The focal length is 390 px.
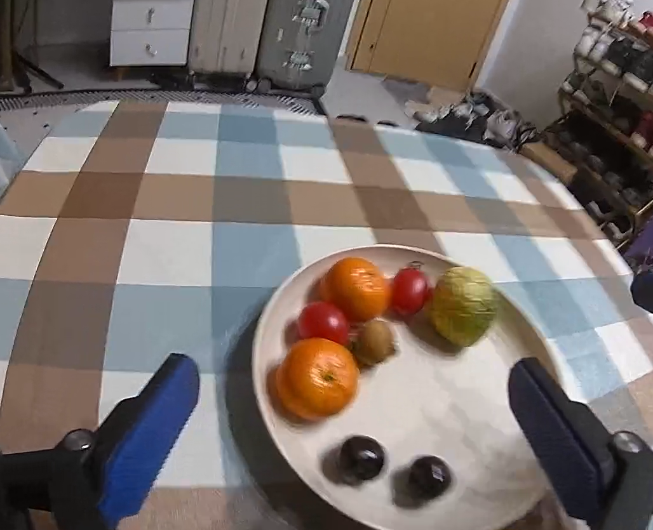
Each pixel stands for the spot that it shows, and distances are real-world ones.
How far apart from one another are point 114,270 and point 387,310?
0.19 metres

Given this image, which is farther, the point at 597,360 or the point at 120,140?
the point at 120,140

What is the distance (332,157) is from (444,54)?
236.2 centimetres

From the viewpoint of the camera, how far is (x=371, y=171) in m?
0.41

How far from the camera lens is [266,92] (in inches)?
63.97

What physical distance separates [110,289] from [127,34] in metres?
1.59

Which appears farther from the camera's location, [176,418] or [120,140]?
[120,140]

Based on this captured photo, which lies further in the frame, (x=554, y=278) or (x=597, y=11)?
(x=597, y=11)

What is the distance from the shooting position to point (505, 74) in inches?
87.11

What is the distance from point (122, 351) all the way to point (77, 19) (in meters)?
2.17

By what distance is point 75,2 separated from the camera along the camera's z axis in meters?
1.35

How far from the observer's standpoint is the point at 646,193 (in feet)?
3.98

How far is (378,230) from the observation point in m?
0.34

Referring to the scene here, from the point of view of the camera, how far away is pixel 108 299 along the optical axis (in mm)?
223

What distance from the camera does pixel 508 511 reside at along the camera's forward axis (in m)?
0.16

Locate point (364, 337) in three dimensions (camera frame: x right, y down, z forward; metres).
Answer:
(0.022, 0.041, 0.220)

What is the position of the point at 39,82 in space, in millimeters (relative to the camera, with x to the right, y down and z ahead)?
(-1404, -843, 1347)

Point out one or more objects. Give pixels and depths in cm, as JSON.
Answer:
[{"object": "small brown kiwi", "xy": [375, 342], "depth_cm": 21.7}, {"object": "bumpy green fruit", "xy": [464, 305], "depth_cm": 23.2}, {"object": "round cream plate", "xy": [529, 332], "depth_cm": 25.2}, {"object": "orange", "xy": [317, 378], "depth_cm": 18.0}, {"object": "red tomato", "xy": [324, 323], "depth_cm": 21.4}]
